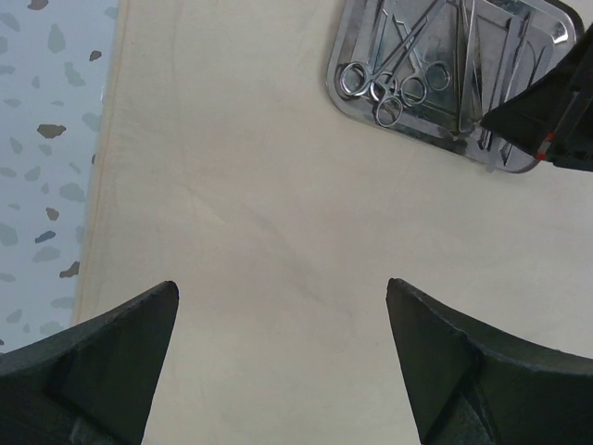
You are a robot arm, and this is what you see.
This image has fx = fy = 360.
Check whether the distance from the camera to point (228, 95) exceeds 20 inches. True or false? false
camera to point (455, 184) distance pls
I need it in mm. Point (455, 184) sits about 362 millimeters away.
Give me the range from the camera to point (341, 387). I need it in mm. Approximately 375 millimeters.
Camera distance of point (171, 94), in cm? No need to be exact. 29 centimeters from the camera.
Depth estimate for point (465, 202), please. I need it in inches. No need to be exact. Estimated at 14 inches.
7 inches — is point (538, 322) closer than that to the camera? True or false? false
